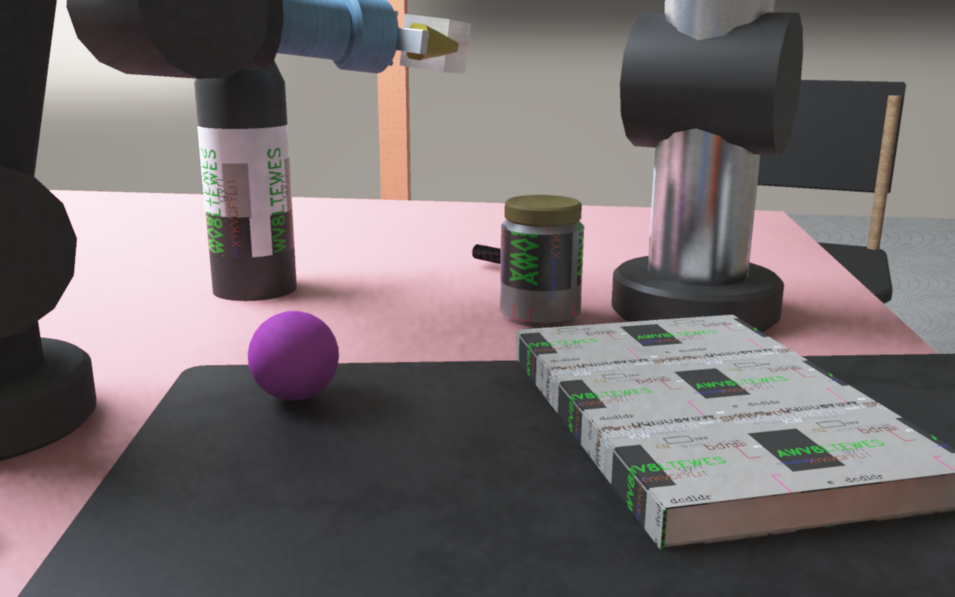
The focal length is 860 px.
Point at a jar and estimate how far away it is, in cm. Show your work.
Pixel: (542, 260)
Opposite edges: (501, 260), (582, 261)
Size in pixels = √((582 − 501)² + (261 − 260)²) = 81 px
True size ≈ 6.5 cm
Depth = focal length × true size ÷ size in pixels = 860 × 6.5 ÷ 81 = 69.0 cm
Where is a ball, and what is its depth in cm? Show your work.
Pixel: (293, 355)
Opposite edges: (261, 324), (324, 387)
Size in pixels = √((324 − 261)² + (387 − 324)²) = 89 px
True size ≈ 5.5 cm
Depth = focal length × true size ÷ size in pixels = 860 × 5.5 ÷ 89 = 53.1 cm
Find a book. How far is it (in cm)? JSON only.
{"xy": [731, 430], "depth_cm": 46.0}
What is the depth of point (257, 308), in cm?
74.0
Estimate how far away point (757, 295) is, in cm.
66.9
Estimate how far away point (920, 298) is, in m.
3.267
